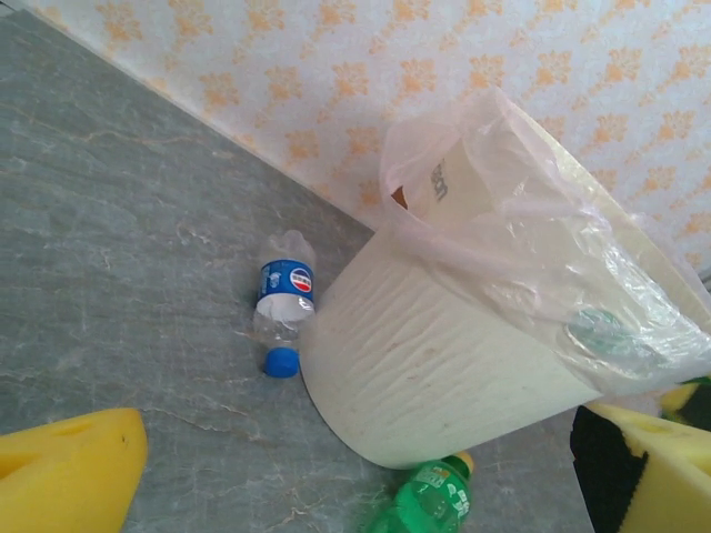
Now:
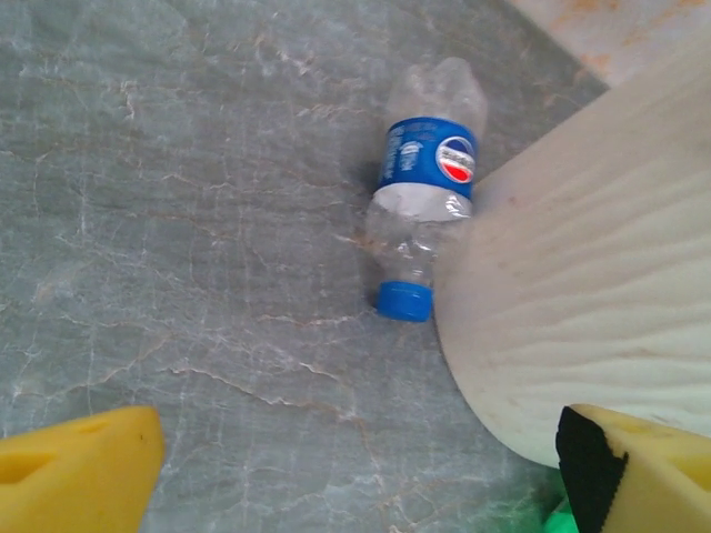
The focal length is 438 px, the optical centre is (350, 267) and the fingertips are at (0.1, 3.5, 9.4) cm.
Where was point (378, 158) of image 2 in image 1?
[255, 287]
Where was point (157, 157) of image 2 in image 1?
[124, 289]
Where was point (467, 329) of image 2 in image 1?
[321, 376]
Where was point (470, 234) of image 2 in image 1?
[316, 321]
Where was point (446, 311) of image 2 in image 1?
[309, 370]
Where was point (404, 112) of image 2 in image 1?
[269, 259]
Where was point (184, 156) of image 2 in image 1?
[140, 288]
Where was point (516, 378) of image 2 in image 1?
[351, 392]
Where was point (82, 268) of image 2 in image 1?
[85, 351]
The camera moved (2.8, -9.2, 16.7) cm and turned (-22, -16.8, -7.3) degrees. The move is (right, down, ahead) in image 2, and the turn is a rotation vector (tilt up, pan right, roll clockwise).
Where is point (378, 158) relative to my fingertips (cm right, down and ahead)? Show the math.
Match in image 1: (255, 287)
Lens distortion: small
Without the rotation = (255, 287) rotated by (22, 16.8, 7.3) degrees = (394, 109)
Parallax in y = 109 - 158 = -49 px
Pixels from centre = 109 - 267 = -158 px
Depth = (focal length * move down - pixels from centre * move ahead) / parallax = (438 * (-9.2) - (-158) * 16.7) / (-49) = (-4029.6 - (-2638.6)) / (-49) = -1391 / (-49) = 28.4 cm
Right of the camera = (x - centre x) * depth / focal length = (378 - 350) * 28.4 / 438 = 1.8 cm
Down from the camera = (y - centre y) * depth / focal length = (158 - 267) * 28.4 / 438 = -7.1 cm
From the fingertips = (right, down, depth) - fingertips = (1.8, -7.1, 28.4) - (0.1, 3.5, 9.4) = (1.7, -10.6, 19.0) cm
Between the fingers? no
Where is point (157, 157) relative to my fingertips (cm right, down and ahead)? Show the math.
Match in image 1: (124, 289)
Lens distortion: small
Without the rotation = (124, 289) rotated by (22, 16.8, 7.3) degrees = (270, 100)
Parallax in x = 270 - 157 = 113 px
Pixels from centre = 270 - 350 = -80 px
Depth = (focal length * move right - pixels from centre * move ahead) / parallax = (438 * 2.8 - (-80) * 16.7) / 113 = (1226.4 - (-1336)) / 113 = 2562.4 / 113 = 22.7 cm
Right of the camera = (x - centre x) * depth / focal length = (157 - 350) * 22.7 / 438 = -10.0 cm
Down from the camera = (y - centre y) * depth / focal length = (157 - 267) * 22.7 / 438 = -5.7 cm
From the fingertips = (right, down, depth) - fingertips = (-10.0, -5.7, 22.7) - (0.1, 3.5, 9.4) = (-10.1, -9.2, 13.3) cm
Between the fingers? no
